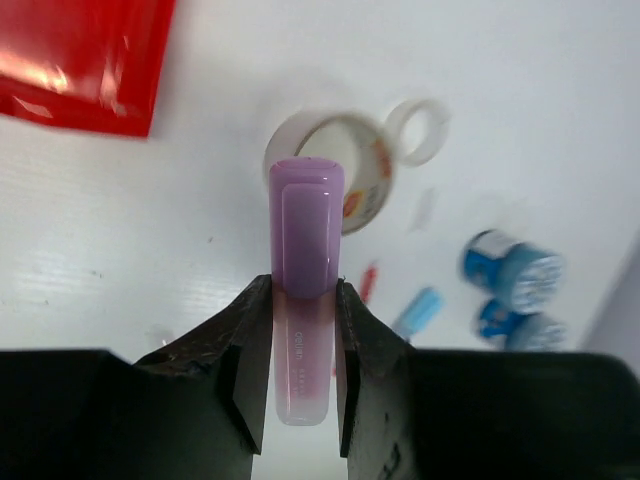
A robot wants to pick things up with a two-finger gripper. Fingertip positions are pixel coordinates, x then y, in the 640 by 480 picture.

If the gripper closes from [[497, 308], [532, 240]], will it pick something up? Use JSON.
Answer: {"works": true}

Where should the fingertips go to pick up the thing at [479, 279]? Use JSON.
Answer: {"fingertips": [[492, 311], [531, 234]]}

